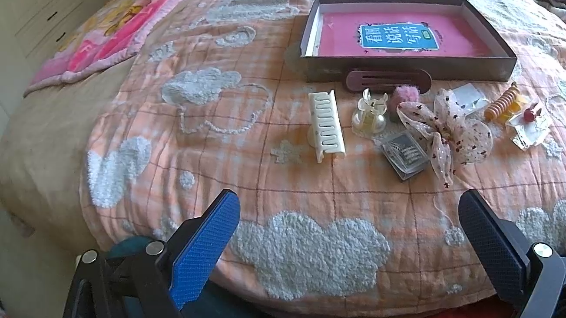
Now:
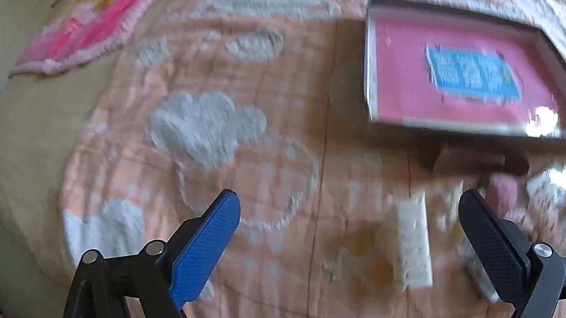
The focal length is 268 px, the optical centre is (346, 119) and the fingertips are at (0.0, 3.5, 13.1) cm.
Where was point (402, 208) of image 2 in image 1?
[317, 99]
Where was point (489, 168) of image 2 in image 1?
[396, 85]
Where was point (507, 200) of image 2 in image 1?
[408, 97]
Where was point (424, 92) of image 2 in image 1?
[352, 49]
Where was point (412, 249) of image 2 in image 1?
[325, 125]
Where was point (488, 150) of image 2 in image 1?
[398, 76]
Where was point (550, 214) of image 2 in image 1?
[452, 106]
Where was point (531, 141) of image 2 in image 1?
[434, 63]
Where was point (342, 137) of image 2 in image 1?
[290, 79]
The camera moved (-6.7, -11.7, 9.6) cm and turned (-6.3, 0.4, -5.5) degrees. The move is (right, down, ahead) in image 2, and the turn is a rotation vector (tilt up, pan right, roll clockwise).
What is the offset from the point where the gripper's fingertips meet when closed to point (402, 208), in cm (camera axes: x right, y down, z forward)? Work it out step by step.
In image 1: (317, 99)
Lens distortion: small
Without the rotation = (317, 99) rotated by (6.3, -0.4, 5.5) degrees = (318, 66)
Disparity in y = 66 - 208 = -142 px
Pixels from centre = 66 - 119 = -53 px
Depth = (focal length * move down - pixels from centre * move ahead) / disparity = (268 * (-11.7) - (-53) * 9.6) / (-142) = (-3135.6 - (-508.8)) / (-142) = -2626.8 / (-142) = 18.5 cm
Right of the camera ≈ 4.1 cm
Down from the camera ≈ 6.5 cm
Offset = (right, down, depth) - fingertips = (4.1, 6.5, 18.5) - (0.0, 3.5, 13.1) = (4.1, 3.0, 5.4) cm
Would the fingertips close on that exact spot? no
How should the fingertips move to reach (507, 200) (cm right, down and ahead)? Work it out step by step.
In image 1: (408, 97)
Lens distortion: too large to triangulate
Depth by eye ≈ 19.1 cm
Right of the camera ≈ 13.8 cm
Down from the camera ≈ 6.9 cm
Offset = (right, down, depth) - fingertips = (13.8, 6.9, 19.1) - (0.0, 3.5, 13.1) = (13.8, 3.4, 6.0) cm
Would the fingertips close on that exact spot? no
